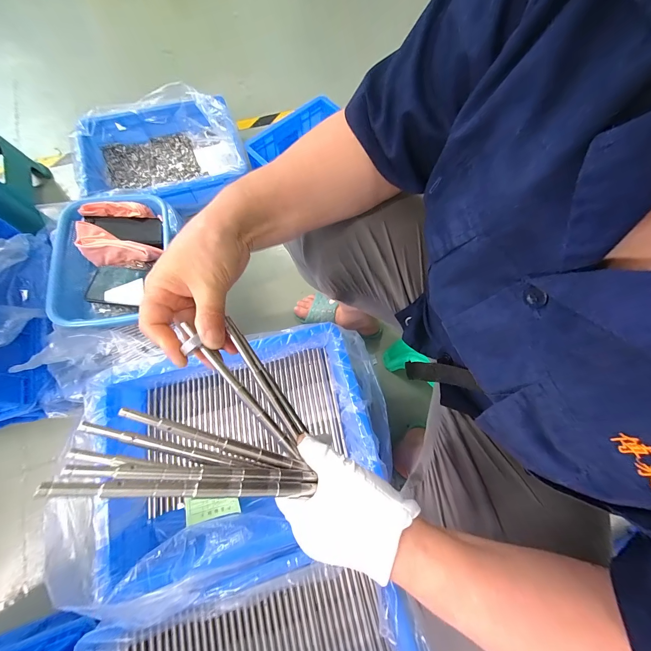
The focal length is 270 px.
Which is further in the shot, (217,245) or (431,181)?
(431,181)

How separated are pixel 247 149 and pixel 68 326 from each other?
0.606 meters

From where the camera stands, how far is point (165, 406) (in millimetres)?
524

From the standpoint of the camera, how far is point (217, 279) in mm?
210

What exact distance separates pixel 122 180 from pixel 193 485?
3.175 ft

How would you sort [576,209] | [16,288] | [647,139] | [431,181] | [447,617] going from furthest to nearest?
1. [16,288]
2. [431,181]
3. [447,617]
4. [576,209]
5. [647,139]

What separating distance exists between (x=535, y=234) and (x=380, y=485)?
202 millimetres

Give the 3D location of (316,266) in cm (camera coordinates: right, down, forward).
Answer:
(-1.2, -7.9, 36.9)

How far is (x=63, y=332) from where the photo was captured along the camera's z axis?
0.495 metres

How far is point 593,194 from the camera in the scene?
0.139 m

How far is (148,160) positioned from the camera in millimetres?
836

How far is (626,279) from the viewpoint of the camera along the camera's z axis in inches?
4.86

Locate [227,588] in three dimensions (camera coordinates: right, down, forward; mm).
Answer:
(-129, 346, 361)

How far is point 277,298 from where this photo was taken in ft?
2.492

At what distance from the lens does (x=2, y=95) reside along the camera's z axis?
111.7cm

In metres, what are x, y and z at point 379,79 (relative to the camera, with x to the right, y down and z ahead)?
(0.048, -0.220, 0.245)

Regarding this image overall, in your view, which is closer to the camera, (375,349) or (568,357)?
(568,357)

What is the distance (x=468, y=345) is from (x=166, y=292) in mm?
251

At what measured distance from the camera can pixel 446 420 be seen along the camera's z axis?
371 mm

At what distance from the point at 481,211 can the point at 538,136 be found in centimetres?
4.7

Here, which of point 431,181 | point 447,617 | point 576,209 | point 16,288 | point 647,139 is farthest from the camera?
point 16,288

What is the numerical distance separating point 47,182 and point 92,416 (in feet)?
2.720

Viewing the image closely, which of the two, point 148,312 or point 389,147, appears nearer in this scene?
point 148,312
